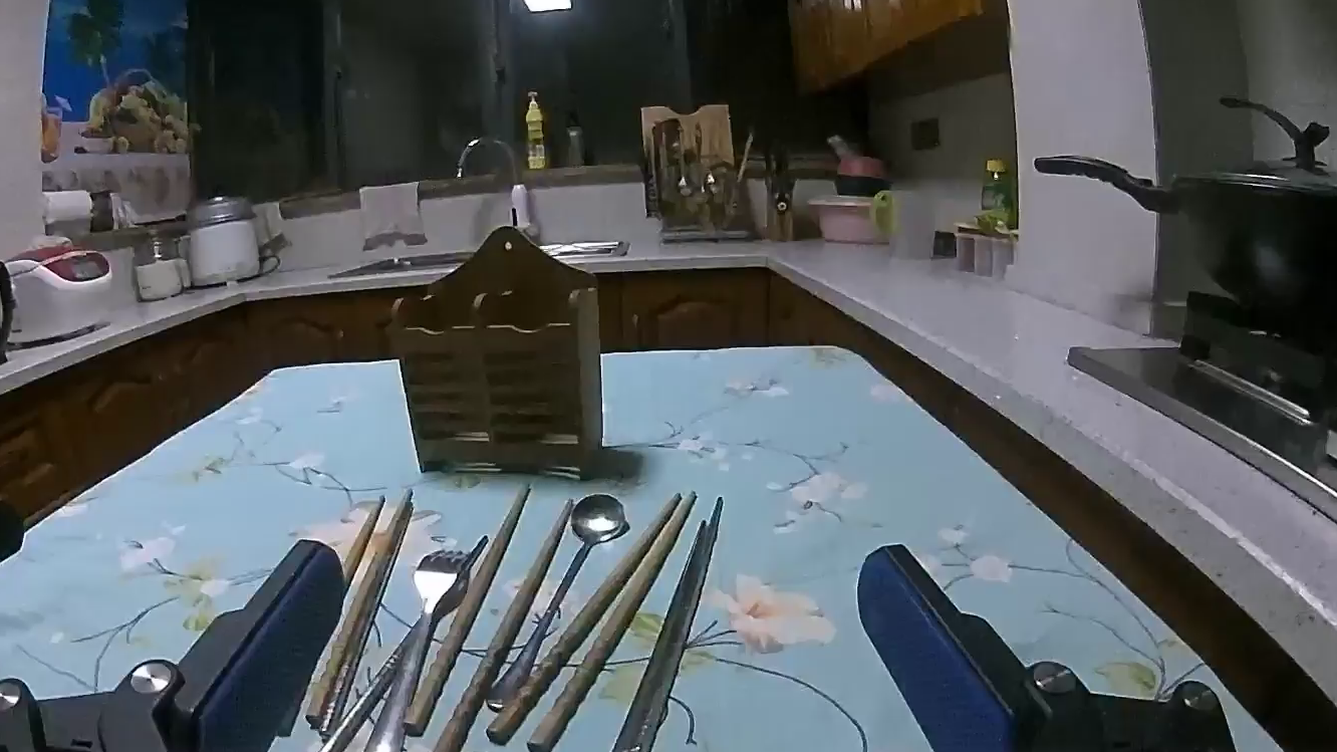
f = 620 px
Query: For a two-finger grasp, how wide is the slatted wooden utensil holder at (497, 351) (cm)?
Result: About 15.6 cm
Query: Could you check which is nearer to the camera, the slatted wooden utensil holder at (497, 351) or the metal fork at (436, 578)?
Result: The metal fork
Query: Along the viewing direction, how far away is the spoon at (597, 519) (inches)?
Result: About 15.4 in
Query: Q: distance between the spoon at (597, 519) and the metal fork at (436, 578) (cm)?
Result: About 11.2 cm
